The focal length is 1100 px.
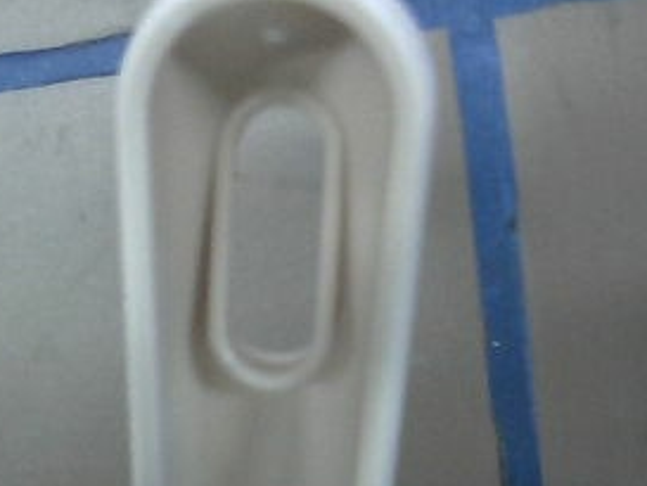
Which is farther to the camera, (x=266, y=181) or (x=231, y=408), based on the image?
(x=266, y=181)

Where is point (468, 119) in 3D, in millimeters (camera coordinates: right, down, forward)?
(33, -28, 264)

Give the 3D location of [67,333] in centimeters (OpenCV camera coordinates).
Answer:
(-6.6, 2.3, 27.8)

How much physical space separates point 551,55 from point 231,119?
0.133m

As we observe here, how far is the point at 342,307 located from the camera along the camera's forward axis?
0.157 m

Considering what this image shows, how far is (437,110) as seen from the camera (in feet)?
0.871

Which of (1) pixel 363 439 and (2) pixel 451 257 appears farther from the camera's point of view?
(2) pixel 451 257

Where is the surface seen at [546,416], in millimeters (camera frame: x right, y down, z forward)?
(51, 41, 264)

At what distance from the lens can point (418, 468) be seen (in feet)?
0.878

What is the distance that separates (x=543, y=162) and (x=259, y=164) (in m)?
0.066

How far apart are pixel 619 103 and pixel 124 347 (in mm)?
131

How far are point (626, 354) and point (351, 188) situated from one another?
127mm

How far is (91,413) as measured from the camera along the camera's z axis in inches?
10.98

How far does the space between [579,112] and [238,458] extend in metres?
0.143

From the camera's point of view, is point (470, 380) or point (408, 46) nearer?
point (408, 46)

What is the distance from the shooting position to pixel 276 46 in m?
0.141

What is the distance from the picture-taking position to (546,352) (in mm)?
263

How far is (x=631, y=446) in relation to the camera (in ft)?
0.856

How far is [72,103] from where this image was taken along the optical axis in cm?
27.6

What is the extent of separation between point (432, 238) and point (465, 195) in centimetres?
1.2

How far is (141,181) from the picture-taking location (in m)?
0.132
